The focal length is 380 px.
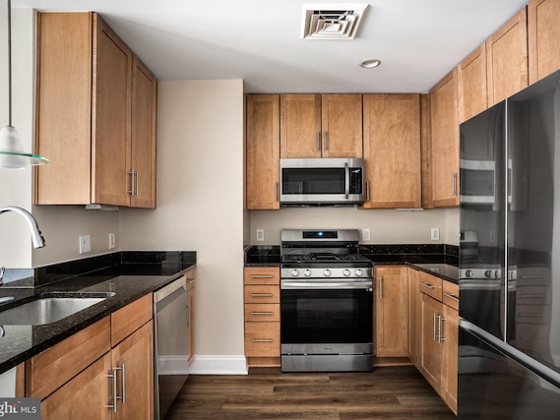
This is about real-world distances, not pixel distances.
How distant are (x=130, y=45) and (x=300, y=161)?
1.57 metres

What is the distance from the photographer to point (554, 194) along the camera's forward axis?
1.18 metres

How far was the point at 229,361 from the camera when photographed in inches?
119

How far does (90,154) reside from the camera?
6.77ft

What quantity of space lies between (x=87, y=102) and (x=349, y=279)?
220 cm

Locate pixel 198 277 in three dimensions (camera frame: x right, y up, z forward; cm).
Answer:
(-66, -55, 306)

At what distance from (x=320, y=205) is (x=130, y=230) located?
65.1 inches

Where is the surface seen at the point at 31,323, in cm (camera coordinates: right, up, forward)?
(-107, -49, 164)

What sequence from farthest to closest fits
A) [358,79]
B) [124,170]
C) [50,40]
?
[358,79] → [124,170] → [50,40]

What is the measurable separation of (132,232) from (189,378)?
1.25 metres

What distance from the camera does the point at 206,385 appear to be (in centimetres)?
284

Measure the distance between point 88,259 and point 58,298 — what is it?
0.76 m

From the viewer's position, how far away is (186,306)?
8.99 ft

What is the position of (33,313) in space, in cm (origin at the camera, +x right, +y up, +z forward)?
(-112, -47, 174)

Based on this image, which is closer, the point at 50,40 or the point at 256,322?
the point at 50,40

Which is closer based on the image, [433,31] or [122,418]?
[122,418]

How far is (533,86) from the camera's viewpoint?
1.30 meters

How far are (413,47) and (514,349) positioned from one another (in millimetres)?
1938

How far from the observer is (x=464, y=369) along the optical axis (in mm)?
1809

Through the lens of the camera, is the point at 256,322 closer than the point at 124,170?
No

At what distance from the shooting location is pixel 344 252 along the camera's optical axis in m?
3.57

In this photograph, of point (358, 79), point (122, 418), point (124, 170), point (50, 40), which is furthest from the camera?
point (358, 79)

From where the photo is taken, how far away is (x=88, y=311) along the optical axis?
1.51 metres
